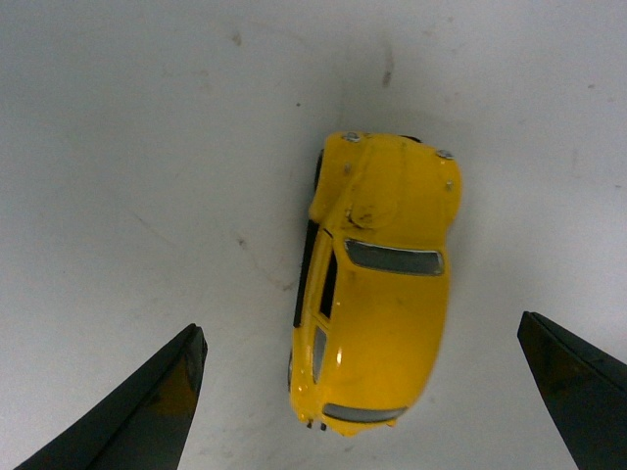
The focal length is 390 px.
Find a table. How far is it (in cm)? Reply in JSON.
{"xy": [148, 147], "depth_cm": 12.9}
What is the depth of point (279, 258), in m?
0.139
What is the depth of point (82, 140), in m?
0.125
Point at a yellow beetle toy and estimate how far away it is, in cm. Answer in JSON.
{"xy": [377, 284], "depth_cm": 10.2}
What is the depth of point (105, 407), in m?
0.070
